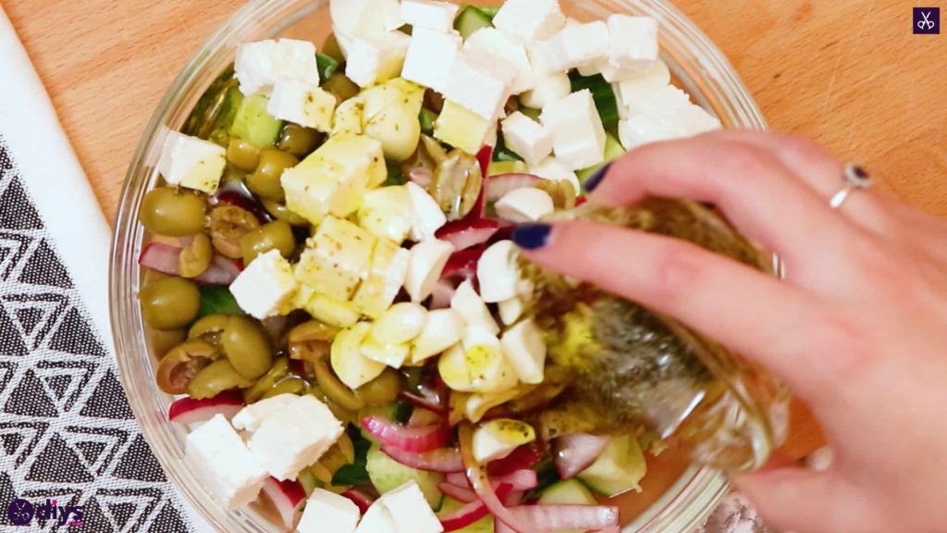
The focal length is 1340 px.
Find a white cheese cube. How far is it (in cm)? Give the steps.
Position in the image: (294, 437)
Opposite edges: (260, 461), (331, 412)
Size in the image = √((331 − 260)² + (461 − 412)²) = 86 px
True size ≈ 2.8 cm
Depth = focal length × true size / size in the image = 1340 × 2.8 / 86 = 43.6 cm
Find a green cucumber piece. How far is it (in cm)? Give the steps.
Position in the image: (400, 477)
Opposite edges: (366, 461), (442, 495)
Size in the image = √((442 − 366)² + (495 − 461)²) = 83 px
True size ≈ 2.8 cm
Depth = focal length × true size / size in the image = 1340 × 2.8 / 83 = 45.2 cm
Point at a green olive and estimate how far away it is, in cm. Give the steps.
Position in the image: (215, 380)
Opposite edges: (188, 388), (252, 381)
Size in the image = √((252 − 188)² + (388 − 381)²) = 64 px
True size ≈ 2.1 cm
Depth = focal length × true size / size in the image = 1340 × 2.1 / 64 = 44.0 cm
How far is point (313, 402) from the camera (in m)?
0.427
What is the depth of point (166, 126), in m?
0.447
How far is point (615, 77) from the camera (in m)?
0.453
